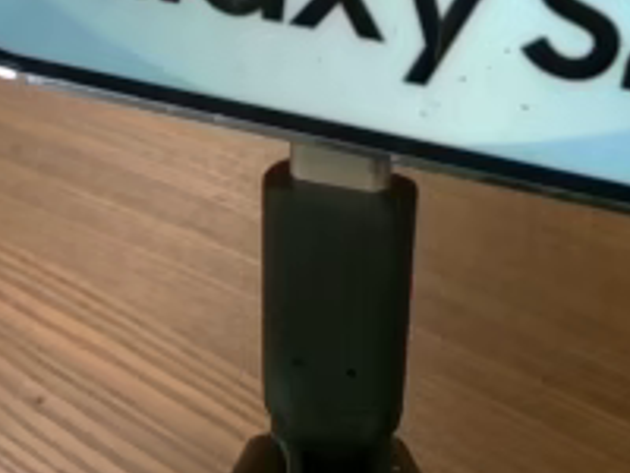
The surface at (543, 159) sits 6.8 cm from the camera.
The surface at (568, 146) sits 6.7 cm from the camera.
The surface at (45, 275) sits 43.1 cm from the camera.
The surface at (590, 408) sits 35.7 cm from the camera.
The surface at (149, 216) sits 42.0 cm from the camera.
The surface at (448, 455) sits 37.0 cm from the camera.
